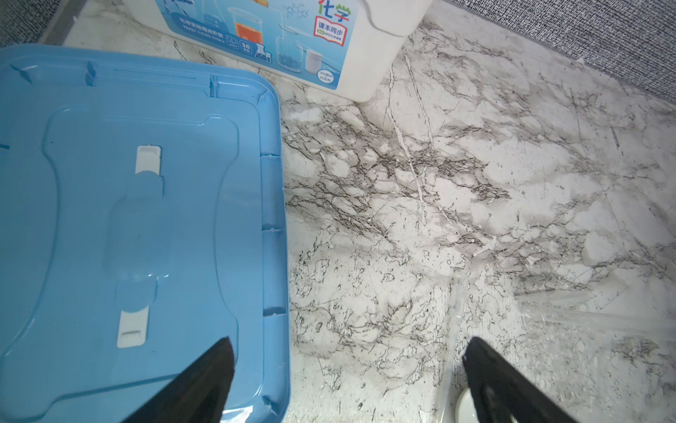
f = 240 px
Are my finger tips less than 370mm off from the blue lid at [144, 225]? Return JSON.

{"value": true}

